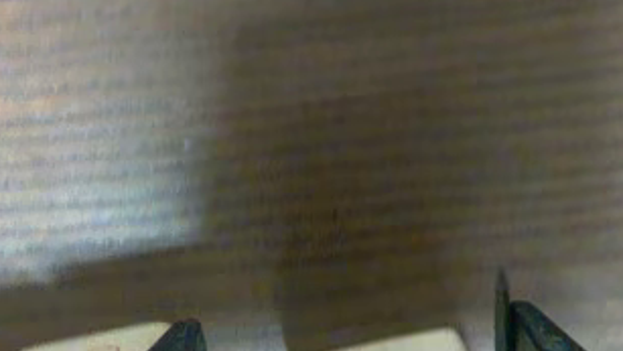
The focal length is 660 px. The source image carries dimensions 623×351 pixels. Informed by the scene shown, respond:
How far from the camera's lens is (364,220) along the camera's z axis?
113 mm

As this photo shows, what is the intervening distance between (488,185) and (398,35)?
1.17 inches

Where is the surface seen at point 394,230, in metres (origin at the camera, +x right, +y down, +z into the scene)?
(0.014, 0.009, 0.113)

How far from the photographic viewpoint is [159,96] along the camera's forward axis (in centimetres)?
11.2

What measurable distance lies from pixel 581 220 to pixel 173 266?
70 mm

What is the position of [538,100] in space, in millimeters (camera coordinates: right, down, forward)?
(39, -13, 109)

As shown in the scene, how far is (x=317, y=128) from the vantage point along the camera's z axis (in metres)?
0.112

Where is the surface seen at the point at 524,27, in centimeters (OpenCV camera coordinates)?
(3.6, -2.5, 10.8)

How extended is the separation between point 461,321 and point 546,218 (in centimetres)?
2.3

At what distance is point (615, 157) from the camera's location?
109 millimetres

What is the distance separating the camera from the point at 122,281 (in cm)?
11.7

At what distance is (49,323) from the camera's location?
0.118m

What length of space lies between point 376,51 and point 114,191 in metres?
0.051

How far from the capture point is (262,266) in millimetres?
115

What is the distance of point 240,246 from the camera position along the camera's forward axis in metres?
0.115

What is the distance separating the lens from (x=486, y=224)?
0.367 feet

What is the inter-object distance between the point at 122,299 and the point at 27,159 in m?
0.029
